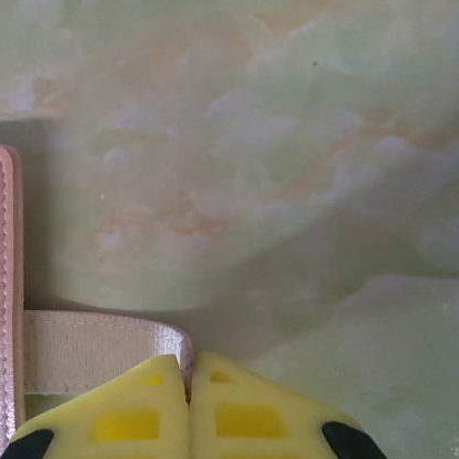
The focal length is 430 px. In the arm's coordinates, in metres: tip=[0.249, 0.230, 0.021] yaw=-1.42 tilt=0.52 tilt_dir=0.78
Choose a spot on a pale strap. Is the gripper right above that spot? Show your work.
Pale strap: at (98, 347)
Spot straight below the gripper: (199, 362)
Error right in the picture ≈ -0.026 m
Error up in the picture ≈ 0.002 m
Picture right, in the arm's axes = (cos(yaw), sin(yaw)) = (cos(-1.42), sin(-1.42)) = (0.150, -0.989)
Picture up, in the arm's axes = (-sin(yaw), cos(yaw)) = (0.989, 0.150)
Move = error right × picture right + error up × picture up = -0.026 × (0.150, -0.989) + 0.002 × (0.989, 0.150) = (-0.002, 0.026) m
Goal = tip + move = (0.249, 0.230) + (-0.002, 0.026) = (0.247, 0.256) m
Length of the move = √((-0.002)² + 0.026²) = 0.026 m
Lined up (within 0.02 m)? 0.026 ≥ 0.02, so no
